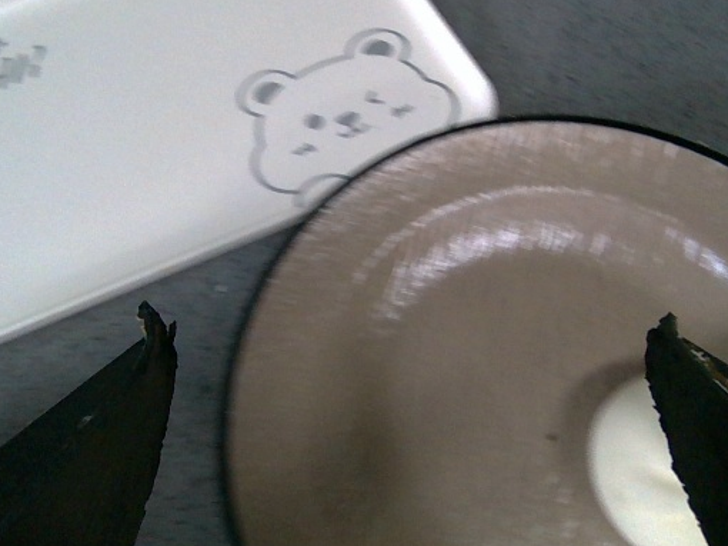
Question: how far is the plate seen at (447, 326) off the gripper centerline, left or right in inches? No need to be exact.
Answer: It's 1 inch to the right.

Question: How far to go forward till I'm level with the plate seen at (447, 326) in inches? No need to be exact.
Answer: Something like 4 inches.

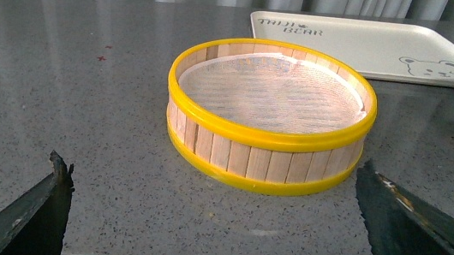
Question: how far is the steamer basket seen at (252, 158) off the gripper centerline, left or right in inches? No need to be exact.
Answer: It's 2 inches to the right.

Question: How far to go forward till I'm level with the steamer basket in inches? No need to be exact.
Answer: Something like 6 inches.

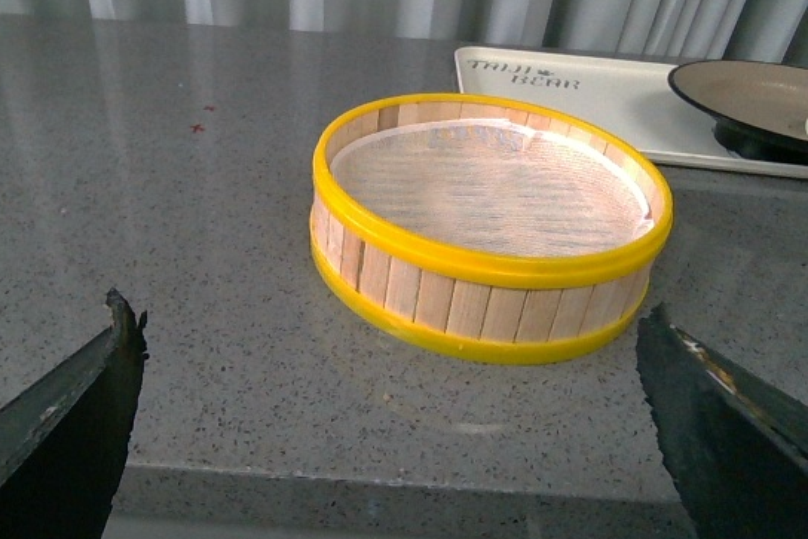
Question: how far is the steamer basket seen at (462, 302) off the gripper centerline, left or right in inches? No need to be exact.
Answer: It's 2 inches to the right.

Question: How far to go forward till I'm level with the steamer basket in inches? No need to be exact.
Answer: Something like 6 inches.

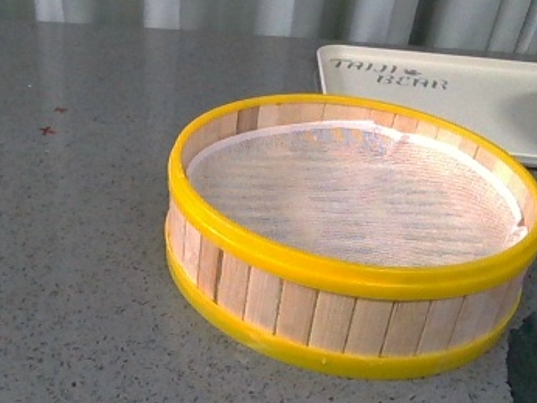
Question: How far to go forward till I'm level with the steamer basket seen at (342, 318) in inches? No need to be exact.
Answer: Something like 6 inches.

